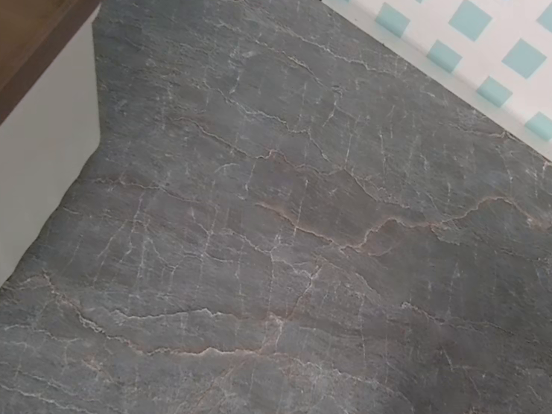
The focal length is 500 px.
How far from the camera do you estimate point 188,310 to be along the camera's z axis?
1.045ft

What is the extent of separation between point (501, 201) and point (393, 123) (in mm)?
112

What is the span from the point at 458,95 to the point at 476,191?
0.368ft

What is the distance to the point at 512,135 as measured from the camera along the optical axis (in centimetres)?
43.1

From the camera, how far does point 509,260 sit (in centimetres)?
38.1

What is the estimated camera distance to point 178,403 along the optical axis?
0.981 ft

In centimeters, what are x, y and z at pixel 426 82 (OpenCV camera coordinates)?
(13.8, -10.6, 43.1)

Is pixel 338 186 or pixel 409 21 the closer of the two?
pixel 338 186

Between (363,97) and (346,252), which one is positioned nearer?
(346,252)

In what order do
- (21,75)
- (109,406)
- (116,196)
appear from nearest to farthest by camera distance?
(21,75) → (109,406) → (116,196)

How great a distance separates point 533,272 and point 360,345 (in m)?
0.17

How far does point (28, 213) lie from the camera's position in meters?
0.28

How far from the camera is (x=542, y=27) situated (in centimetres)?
39.1

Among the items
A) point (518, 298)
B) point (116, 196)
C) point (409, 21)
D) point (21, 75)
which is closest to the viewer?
point (21, 75)

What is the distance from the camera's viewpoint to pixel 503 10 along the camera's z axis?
40.0 cm

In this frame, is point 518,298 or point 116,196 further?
point 518,298

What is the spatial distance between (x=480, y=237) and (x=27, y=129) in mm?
313

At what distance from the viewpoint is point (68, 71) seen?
0.799ft

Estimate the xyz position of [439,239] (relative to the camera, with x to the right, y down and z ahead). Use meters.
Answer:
(0.129, 0.023, 0.375)

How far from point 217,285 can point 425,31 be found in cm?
29.8

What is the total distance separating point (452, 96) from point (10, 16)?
13.82 inches

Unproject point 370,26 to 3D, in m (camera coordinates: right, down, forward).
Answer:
(0.094, -0.163, 0.467)

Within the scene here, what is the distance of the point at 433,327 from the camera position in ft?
1.14
